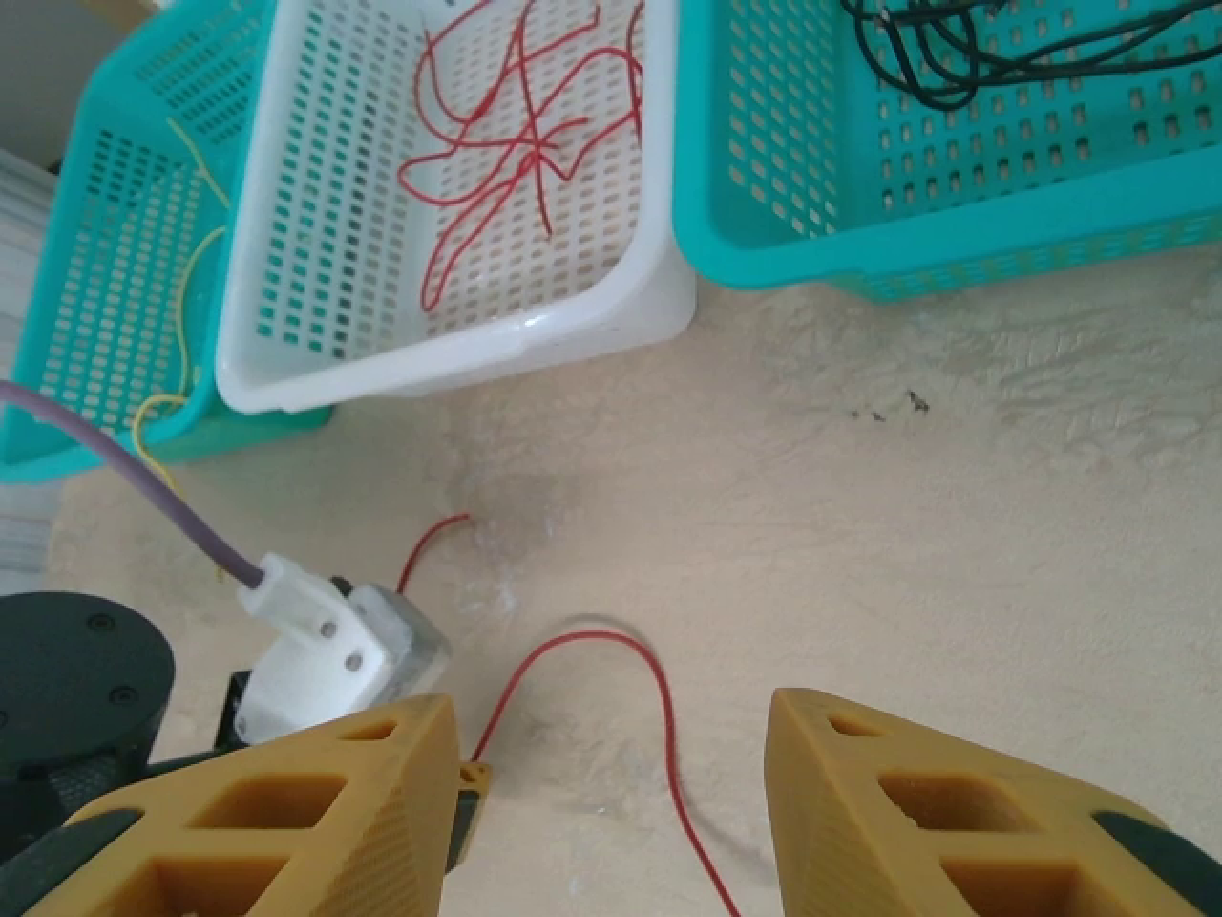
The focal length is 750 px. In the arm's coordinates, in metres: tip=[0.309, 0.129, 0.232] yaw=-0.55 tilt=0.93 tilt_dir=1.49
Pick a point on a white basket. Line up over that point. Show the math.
White basket: pixel (325, 323)
Spot straight below the gripper: (929, 716)
Gap right in the picture ≈ -0.284 m
Gap up in the picture ≈ 0.209 m
Picture right, in the arm's axes = (cos(yaw), sin(yaw)) = (cos(-0.55), sin(-0.55)) = (0.853, -0.523)
Picture up, in the arm's axes = (-sin(yaw), cos(yaw)) = (0.523, 0.853)
Move = gap right × picture right + gap up × picture up = -0.284 × (0.853, -0.523) + 0.209 × (0.523, 0.853) = (-0.133, 0.327) m
Goal = tip + move = (0.309, 0.129) + (-0.133, 0.327) = (0.176, 0.456) m
Length of the move = √((-0.133)² + 0.327²) = 0.353 m
Lined up already (within 0.02 m)? 0.353 ≥ 0.02, so no
